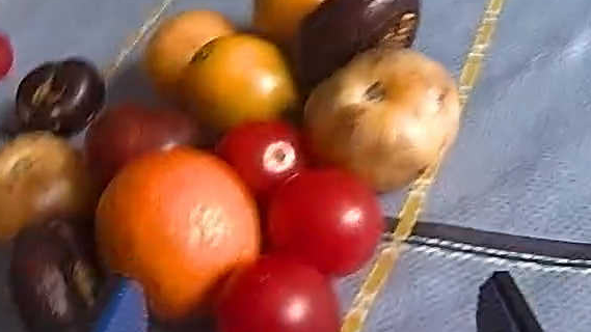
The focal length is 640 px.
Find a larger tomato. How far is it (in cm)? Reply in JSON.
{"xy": [277, 305], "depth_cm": 14.0}
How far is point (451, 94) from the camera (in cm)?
18.1
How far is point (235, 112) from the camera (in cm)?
19.9
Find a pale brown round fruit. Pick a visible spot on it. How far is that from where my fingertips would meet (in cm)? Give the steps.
Where the fingertips would meet: at (320, 296), depth ≈ 12.9 cm
Pale brown round fruit: at (387, 113), depth ≈ 17.5 cm
Ahead = object depth − fingertip depth = 17.5 − 12.9 = 4.6 cm
Right of the fingertips ≈ 1.9 cm
Down from the fingertips ≈ -3.8 cm
Straight-line distance = √(ahead² + right² + down²) = √(4.6² + 1.9² + (-3.8)²) = 6.3 cm
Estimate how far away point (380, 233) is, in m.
0.166
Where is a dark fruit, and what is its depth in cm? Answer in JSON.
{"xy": [58, 100], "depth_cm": 24.1}
